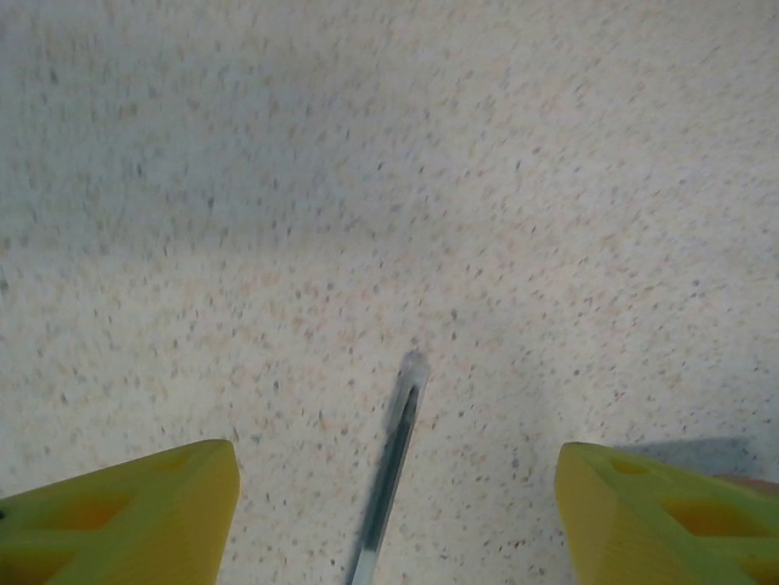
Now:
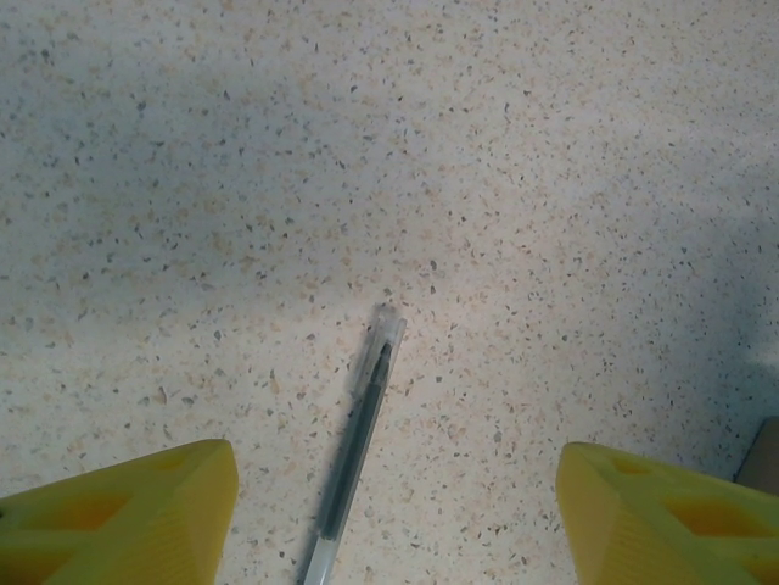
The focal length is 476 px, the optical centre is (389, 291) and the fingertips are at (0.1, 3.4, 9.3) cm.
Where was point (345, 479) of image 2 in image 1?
[383, 500]
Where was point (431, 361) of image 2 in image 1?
[454, 399]
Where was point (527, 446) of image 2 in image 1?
[543, 471]
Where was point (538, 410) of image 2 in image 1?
[552, 438]
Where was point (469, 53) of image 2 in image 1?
[482, 120]
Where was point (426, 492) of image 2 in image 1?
[452, 512]
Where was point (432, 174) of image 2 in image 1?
[451, 234]
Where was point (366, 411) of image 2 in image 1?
[399, 443]
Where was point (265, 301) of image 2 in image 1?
[313, 355]
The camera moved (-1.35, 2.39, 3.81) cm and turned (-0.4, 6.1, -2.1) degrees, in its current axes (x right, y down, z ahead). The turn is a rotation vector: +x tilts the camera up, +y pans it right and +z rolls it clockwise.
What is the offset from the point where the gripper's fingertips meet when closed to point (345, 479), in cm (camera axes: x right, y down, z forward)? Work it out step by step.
In image 1: (383, 500)
Lens distortion: small
Without the rotation = (383, 500) rotated by (0.4, -6.1, 2.1) degrees = (324, 496)
Shift in x = 324 − 345 = -21 px
Pixels from centre = 324 − 389 = -65 px
Depth = (focal length × move right − pixels from centre × move ahead) ÷ shift = (476 × (-1.35) − (-65) × 3.81) ÷ (-21) = (-642.6 − (-247.65)) ÷ (-21) = -394.95 ÷ (-21) = 18.8 cm
Right of the camera = (x − centre x) × depth ÷ focal length = (345 − 389) × 18.8 ÷ 476 = -1.7 cm
Down from the camera = (y − centre y) × depth ÷ focal length = (479 − 291) × 18.8 ÷ 476 = 7.4 cm
Offset = (right, down, depth) − fingertips = (-1.7, 7.4, 18.8) − (0.1, 3.4, 9.3) = (-1.8, 4.0, 9.5) cm
Would the fingertips close on that exact spot? no
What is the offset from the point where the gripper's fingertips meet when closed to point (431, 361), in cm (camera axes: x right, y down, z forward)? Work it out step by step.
In image 1: (454, 399)
Lens distortion: small
Without the rotation = (454, 399) rotated by (0.4, -6.1, 2.1) degrees = (399, 396)
Shift in y = 396 − 361 = 35 px
Pixels from centre = 396 − 291 = 105 px
Depth = (focal length × move down − pixels from centre × move ahead) ÷ shift = (476 × 2.39 − 105 × 3.81) ÷ 35 = (1137.64 − 400.05) ÷ 35 = 737.59 ÷ 35 = 21.1 cm
Right of the camera = (x − centre x) × depth ÷ focal length = (431 − 389) × 21.1 ÷ 476 = 1.9 cm
Down from the camera = (y − centre y) × depth ÷ focal length = (361 − 291) × 21.1 ÷ 476 = 3.1 cm
Offset = (right, down, depth) − fingertips = (1.9, 3.1, 21.1) − (0.1, 3.4, 9.3) = (1.8, -0.3, 11.8) cm
Would the fingertips close on that exact spot? no
